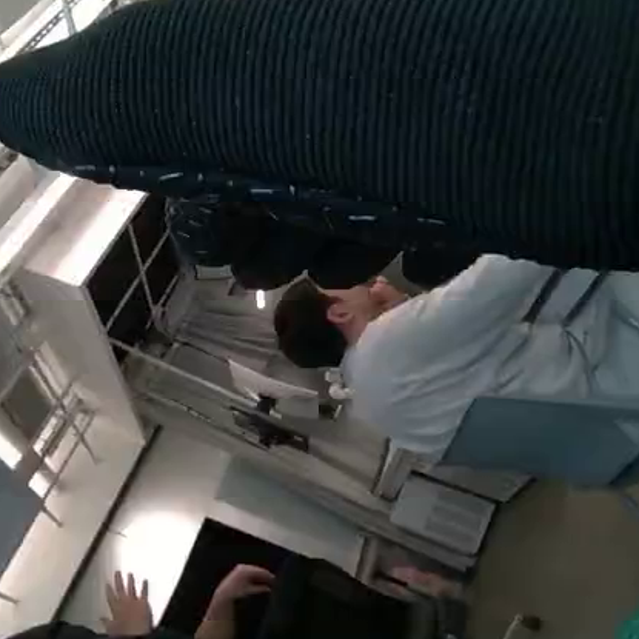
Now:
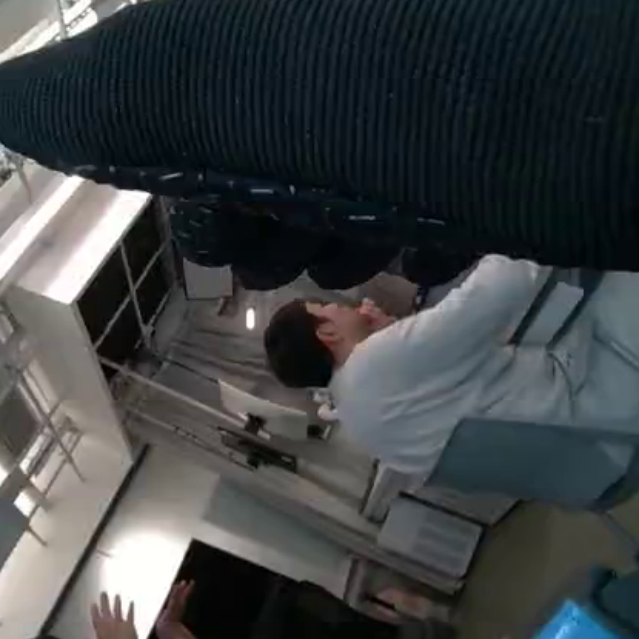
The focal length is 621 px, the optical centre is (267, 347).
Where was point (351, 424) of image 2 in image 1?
[363, 403]
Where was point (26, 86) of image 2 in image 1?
on the gripper
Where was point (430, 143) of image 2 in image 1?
on the gripper
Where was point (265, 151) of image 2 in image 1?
on the gripper
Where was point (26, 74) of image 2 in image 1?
on the gripper
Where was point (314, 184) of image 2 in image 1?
on the gripper
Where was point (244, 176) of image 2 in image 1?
on the gripper
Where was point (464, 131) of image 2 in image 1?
on the gripper
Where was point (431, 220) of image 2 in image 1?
on the gripper
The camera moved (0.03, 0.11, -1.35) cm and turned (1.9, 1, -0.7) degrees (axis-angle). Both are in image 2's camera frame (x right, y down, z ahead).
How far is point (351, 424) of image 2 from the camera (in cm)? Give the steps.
Same point in image 1: (363, 403)
Lens distortion: small
Without the rotation = (363, 403) rotated by (-1.9, -1, 0.7) degrees = (351, 425)
Shift in y = 425 - 424 = 1 px, too small to triangulate
Depth by eye ≈ 114.6 cm
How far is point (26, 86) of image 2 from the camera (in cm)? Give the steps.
Same point in image 1: it moves with the camera, so can't triangulate
Depth by eye ≈ 8.0 cm
